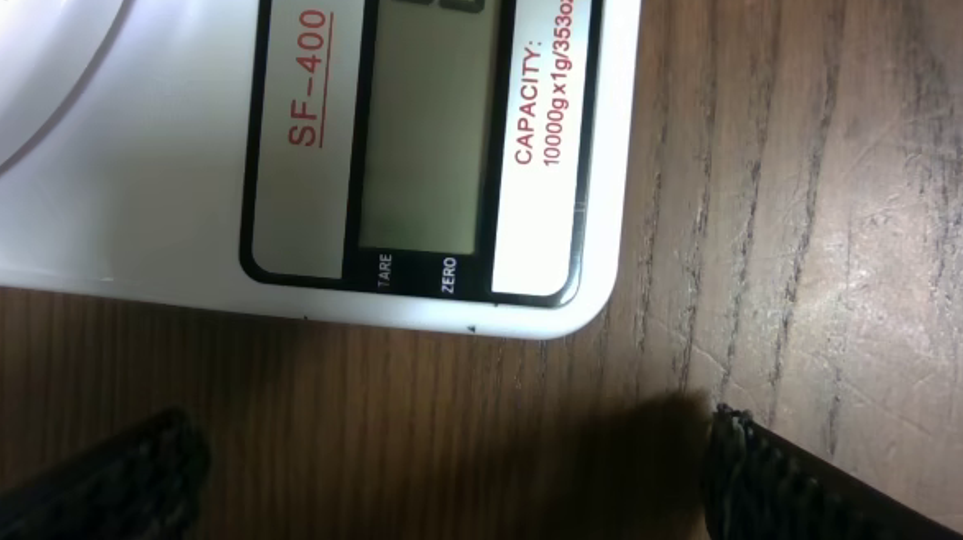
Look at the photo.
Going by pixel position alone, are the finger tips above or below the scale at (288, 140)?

Below

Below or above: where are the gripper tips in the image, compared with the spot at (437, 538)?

Above

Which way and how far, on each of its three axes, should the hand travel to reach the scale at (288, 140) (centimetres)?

Left by 2.7 centimetres; up by 5.1 centimetres; forward by 1.7 centimetres

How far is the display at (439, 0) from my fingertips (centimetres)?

7.7 centimetres

